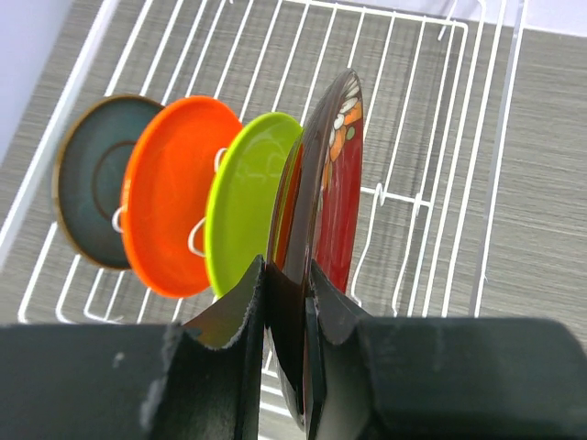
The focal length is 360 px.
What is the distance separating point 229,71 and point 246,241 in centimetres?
22.3

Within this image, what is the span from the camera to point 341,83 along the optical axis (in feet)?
0.489

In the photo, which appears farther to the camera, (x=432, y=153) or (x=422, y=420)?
(x=432, y=153)

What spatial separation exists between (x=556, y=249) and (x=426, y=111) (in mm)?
174

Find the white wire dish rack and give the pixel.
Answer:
[417,102]

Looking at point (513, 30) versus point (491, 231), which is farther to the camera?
point (513, 30)

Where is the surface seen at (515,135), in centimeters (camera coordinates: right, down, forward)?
(21.4, -8.4, 34.4)

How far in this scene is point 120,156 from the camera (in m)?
0.281

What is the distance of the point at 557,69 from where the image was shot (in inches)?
13.93

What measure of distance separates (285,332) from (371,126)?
280 mm

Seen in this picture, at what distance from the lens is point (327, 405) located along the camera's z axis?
0.060 m

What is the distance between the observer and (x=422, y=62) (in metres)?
0.367

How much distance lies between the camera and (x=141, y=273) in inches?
9.01

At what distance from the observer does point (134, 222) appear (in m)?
0.220

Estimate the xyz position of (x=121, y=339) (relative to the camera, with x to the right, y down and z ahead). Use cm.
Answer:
(-1.6, 1.1, 3.4)

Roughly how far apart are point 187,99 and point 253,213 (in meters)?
0.088

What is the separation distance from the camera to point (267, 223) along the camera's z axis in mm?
269
